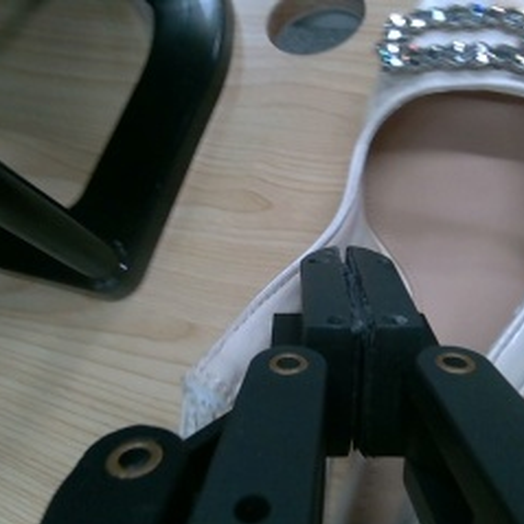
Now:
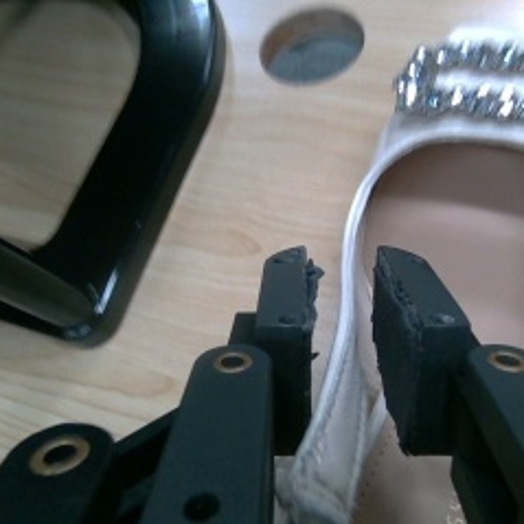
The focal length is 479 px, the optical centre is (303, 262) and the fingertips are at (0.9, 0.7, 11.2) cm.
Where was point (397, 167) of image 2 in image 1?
[390, 124]
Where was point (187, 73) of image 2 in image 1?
[198, 48]
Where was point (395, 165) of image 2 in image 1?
[387, 122]
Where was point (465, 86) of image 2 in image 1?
[441, 43]
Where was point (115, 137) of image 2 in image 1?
[133, 108]
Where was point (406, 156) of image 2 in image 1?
[396, 113]
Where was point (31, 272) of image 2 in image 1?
[66, 225]
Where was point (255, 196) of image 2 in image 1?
[265, 157]
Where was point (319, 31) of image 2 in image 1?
[322, 4]
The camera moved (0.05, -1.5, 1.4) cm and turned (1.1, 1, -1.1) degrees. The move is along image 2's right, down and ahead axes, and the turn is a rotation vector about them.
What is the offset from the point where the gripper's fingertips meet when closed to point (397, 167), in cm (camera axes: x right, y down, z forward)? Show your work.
Match in image 1: (390, 124)
Lens distortion: small
With the camera's turn undone = (390, 124) rotated by (-1.1, -1, 1.1) degrees = (383, 136)
Disparity in y = 136 - 167 = -31 px
Pixels from centre = 136 - 262 = -126 px
Depth = (focal length × move down - pixels from centre × move ahead) / disparity = (479 × (-1.5) - (-126) × 1.4) / (-31) = (-718.5 - (-176.4)) / (-31) = -542.1 / (-31) = 17.5 cm
Right of the camera = (x - centre x) × depth / focal length = (397 - 303) × 17.5 / 479 = 3.4 cm
Down from the camera = (y - centre y) × depth / focal length = (167 - 262) × 17.5 / 479 = -3.5 cm
Offset = (right, down, depth) - fingertips = (3.4, -3.5, 17.5) - (0.9, 0.7, 11.2) = (2.5, -4.2, 6.3) cm
Would closing now pinch that exact spot? no
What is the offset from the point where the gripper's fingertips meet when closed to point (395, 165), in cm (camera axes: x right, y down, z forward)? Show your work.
Match in image 1: (387, 122)
Lens distortion: small
With the camera's turn undone = (387, 122) rotated by (-1.1, -1, 1.1) degrees = (381, 134)
Disparity in y = 134 - 165 = -31 px
Pixels from centre = 134 - 262 = -128 px
Depth = (focal length × move down - pixels from centre × move ahead) / disparity = (479 × (-1.5) - (-128) × 1.4) / (-31) = (-718.5 - (-179.2)) / (-31) = -539.3 / (-31) = 17.4 cm
Right of the camera = (x - centre x) × depth / focal length = (395 - 303) × 17.4 / 479 = 3.3 cm
Down from the camera = (y - centre y) × depth / focal length = (165 - 262) × 17.4 / 479 = -3.5 cm
Offset = (right, down, depth) - fingertips = (3.3, -3.5, 17.4) - (0.9, 0.7, 11.2) = (2.4, -4.2, 6.2) cm
Would closing now pinch that exact spot? no
